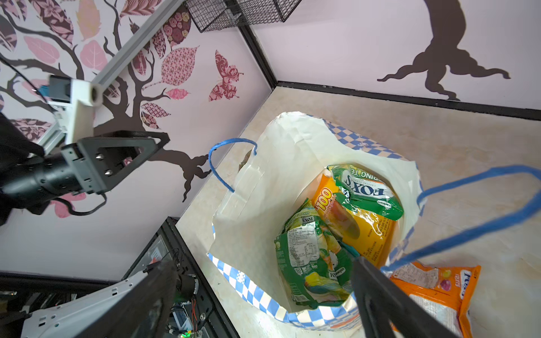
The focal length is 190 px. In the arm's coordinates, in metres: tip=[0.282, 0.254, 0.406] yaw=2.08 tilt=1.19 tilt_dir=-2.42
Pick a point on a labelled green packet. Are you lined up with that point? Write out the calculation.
Labelled green packet: pixel (367, 194)
Going straight down, the gripper lands at: (357, 311)
Offset right in the image ≈ 0.073 m
Offset up in the image ≈ 0.149 m
Image right, in the arm's axes = (cos(yaw), sin(yaw)) = (cos(2.08), sin(2.08)) = (-0.487, 0.873)
Image up, in the arm's axes = (-sin(yaw), cos(yaw)) = (-0.873, -0.487)
Move = offset right × image right + offset up × image up = 0.073 × (-0.487, 0.873) + 0.149 × (-0.873, -0.487) = (-0.166, -0.009) m
New position = tip + move = (0.282, 0.254) + (-0.166, -0.009) = (0.116, 0.245) m
Distance to move = √((-0.166)² + (-0.009)²) = 0.166 m
Lined up (within 0.02 m)? 0.166 ≥ 0.02, so no
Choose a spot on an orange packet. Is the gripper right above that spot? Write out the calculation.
Orange packet: pixel (440, 289)
Going straight down, the gripper lands at: (357, 311)
Offset right in the image ≈ 0.131 m
Offset up in the image ≈ 0.021 m
Image right, in the arm's axes = (cos(yaw), sin(yaw)) = (cos(2.08), sin(2.08)) = (-0.487, 0.873)
Image up, in the arm's axes = (-sin(yaw), cos(yaw)) = (-0.873, -0.487)
Move = offset right × image right + offset up × image up = 0.131 × (-0.487, 0.873) + 0.021 × (-0.873, -0.487) = (-0.082, 0.104) m
New position = tip + move = (0.282, 0.254) + (-0.082, 0.104) = (0.200, 0.358) m
Distance to move = √((-0.082)² + 0.104²) = 0.132 m
Lined up (within 0.02 m)? 0.132 ≥ 0.02, so no
